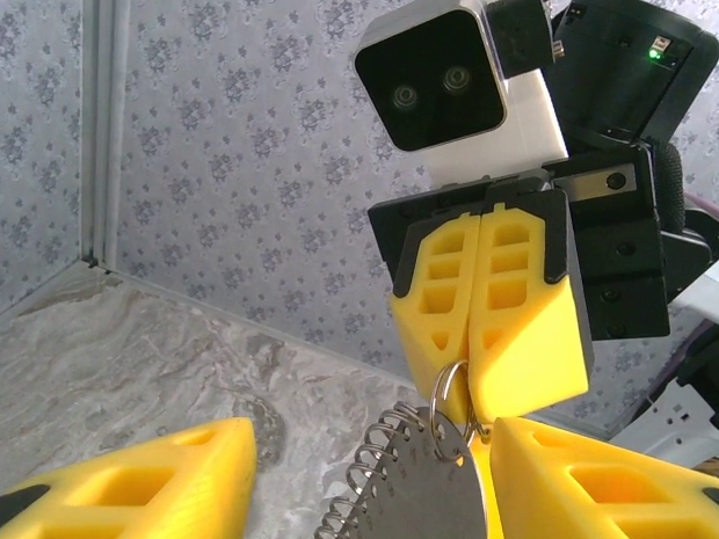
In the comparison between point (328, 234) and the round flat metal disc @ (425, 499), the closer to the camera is the round flat metal disc @ (425, 499).
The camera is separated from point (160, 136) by 70.7 cm.
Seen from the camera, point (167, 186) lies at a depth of 74.9 cm.
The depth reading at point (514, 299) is 12.2 cm.
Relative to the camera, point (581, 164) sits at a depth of 15.8 cm.
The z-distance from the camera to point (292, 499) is 55.8 cm.
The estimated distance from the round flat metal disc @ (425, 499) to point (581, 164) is 12.2 cm.
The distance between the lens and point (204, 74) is 65.0 cm.
